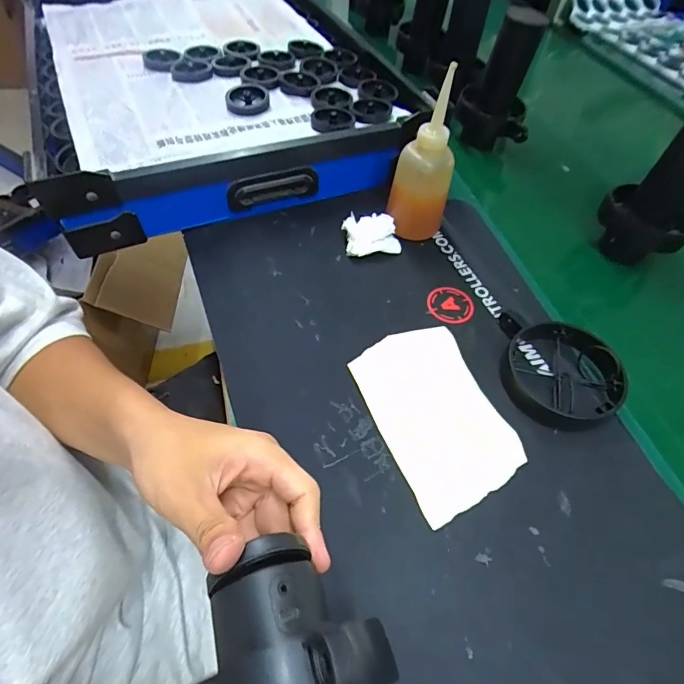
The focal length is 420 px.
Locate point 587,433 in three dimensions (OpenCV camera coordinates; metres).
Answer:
(0.208, 0.078, 0.353)

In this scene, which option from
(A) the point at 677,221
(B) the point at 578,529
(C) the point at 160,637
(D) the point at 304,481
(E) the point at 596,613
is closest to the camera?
(D) the point at 304,481

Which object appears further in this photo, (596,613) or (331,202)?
(331,202)

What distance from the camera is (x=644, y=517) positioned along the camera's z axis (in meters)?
0.314

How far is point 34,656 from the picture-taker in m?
0.268

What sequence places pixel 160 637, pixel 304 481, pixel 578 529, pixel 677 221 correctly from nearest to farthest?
pixel 304 481, pixel 578 529, pixel 160 637, pixel 677 221

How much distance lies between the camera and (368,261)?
1.542ft

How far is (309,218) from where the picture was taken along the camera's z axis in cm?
50.9

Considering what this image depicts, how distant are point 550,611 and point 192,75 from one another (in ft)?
2.407

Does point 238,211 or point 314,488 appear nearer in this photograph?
point 314,488

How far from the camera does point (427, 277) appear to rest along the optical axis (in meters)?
0.459

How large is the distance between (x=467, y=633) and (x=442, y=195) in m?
0.392

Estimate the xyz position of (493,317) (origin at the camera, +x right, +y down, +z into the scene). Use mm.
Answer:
(157, -25, 428)

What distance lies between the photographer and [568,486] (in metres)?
0.324

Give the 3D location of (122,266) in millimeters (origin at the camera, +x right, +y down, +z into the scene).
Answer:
(-569, -197, 1078)

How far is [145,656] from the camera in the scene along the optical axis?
359 millimetres

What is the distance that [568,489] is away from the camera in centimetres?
32.3

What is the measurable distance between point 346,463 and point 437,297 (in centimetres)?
20.5

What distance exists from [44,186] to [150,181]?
0.306ft

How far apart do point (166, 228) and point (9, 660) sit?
390 mm

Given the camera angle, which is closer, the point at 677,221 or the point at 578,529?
the point at 578,529

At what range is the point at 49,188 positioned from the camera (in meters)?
0.395

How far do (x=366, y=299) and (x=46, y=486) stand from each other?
1.005 feet
